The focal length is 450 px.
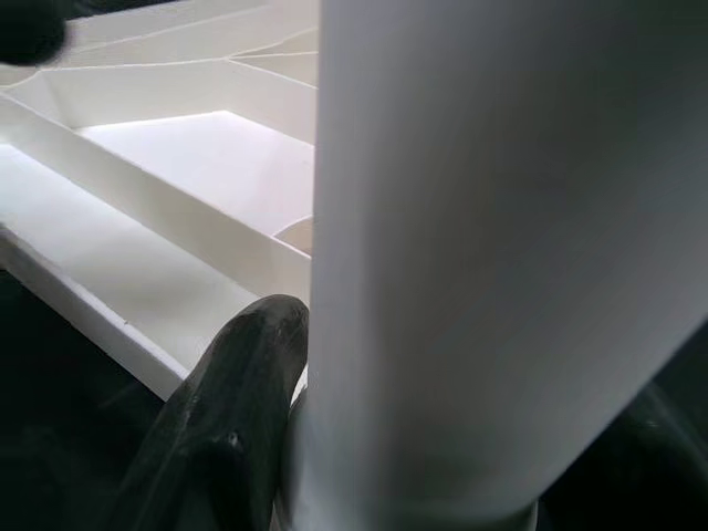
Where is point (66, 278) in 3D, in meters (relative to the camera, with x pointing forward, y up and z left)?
(0.141, -0.006, 0.091)

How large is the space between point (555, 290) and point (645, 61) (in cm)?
2.3

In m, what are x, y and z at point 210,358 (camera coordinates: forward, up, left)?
(0.066, -0.015, 0.021)

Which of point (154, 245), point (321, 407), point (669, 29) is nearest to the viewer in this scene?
point (669, 29)

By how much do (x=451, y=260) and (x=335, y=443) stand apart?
2.9cm

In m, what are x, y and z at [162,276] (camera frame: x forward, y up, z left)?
(0.175, -0.006, 0.075)

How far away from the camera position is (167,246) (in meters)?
0.193

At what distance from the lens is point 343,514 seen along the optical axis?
60 millimetres

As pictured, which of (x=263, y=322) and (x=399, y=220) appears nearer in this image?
(x=399, y=220)

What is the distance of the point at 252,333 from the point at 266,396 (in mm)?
11

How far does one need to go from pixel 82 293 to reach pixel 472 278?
0.417 feet

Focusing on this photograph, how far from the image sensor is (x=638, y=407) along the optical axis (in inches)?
2.36

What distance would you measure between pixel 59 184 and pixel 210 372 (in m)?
0.209

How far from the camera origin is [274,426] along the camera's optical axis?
6.3 cm

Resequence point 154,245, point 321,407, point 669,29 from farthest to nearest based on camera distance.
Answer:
1. point 154,245
2. point 321,407
3. point 669,29

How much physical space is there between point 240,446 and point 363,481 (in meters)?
0.017

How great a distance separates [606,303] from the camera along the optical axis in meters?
0.051

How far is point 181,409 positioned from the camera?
0.059m

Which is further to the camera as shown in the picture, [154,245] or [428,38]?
[154,245]

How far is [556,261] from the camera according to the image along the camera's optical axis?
48 millimetres

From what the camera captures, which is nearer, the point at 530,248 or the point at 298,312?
the point at 530,248

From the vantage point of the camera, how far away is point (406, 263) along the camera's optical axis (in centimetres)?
5.2

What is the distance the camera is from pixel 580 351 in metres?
0.054
